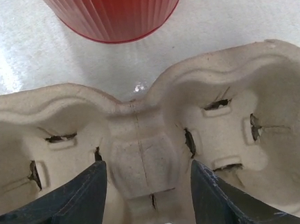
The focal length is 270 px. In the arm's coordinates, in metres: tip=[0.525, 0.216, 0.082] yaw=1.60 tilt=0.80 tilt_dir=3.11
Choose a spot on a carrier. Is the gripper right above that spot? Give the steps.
Carrier: pixel (256, 123)
Where the gripper would land: (148, 167)
Gap right in the picture ≈ 0.074 m
Gap up in the picture ≈ 0.023 m
Picture right, in the arm's axes = (cos(yaw), sin(yaw)) = (cos(1.60), sin(1.60)) = (-0.029, 1.000)
Picture up, in the arm's axes = (-sin(yaw), cos(yaw)) = (-1.000, -0.029)
Move = gap right × picture right + gap up × picture up = 0.074 × (-0.029, 1.000) + 0.023 × (-1.000, -0.029) = (-0.025, 0.073) m
Goal = tip + move = (0.525, 0.216) + (-0.025, 0.073) = (0.500, 0.289) m
Length of the move = √((-0.025)² + 0.073²) = 0.077 m
Lined up (within 0.02 m)? 0.077 ≥ 0.02, so no
